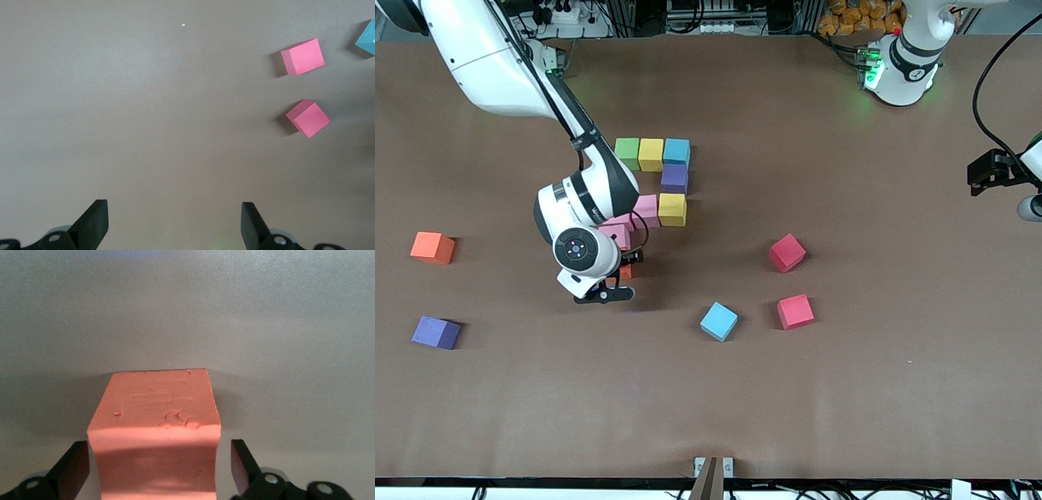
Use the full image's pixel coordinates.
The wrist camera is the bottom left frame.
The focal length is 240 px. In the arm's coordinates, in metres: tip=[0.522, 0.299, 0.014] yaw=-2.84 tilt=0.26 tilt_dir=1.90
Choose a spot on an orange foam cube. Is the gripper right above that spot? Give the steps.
Orange foam cube: pixel (153, 418)
Going straight down, the gripper lands at: (160, 444)
Error right in the image ≈ 0.000 m
Error up in the image ≈ 0.047 m
Image right, in the arm's axes = (cos(yaw), sin(yaw)) = (cos(-2.84), sin(-2.84)) = (-0.955, -0.297)
Image up, in the arm's axes = (-sin(yaw), cos(yaw)) = (0.297, -0.955)
Move = error right · image right + error up · image up = 0.000 · (-0.955, -0.297) + 0.047 · (0.297, -0.955) = (0.014, -0.045) m
Target = tip + move = (0.522, 0.299) + (0.014, -0.045) = (0.536, 0.254) m
Length of the move = √(0.014² + (-0.045)²) = 0.047 m
Lined up (within 0.02 m)? 0.047 ≥ 0.02, so no
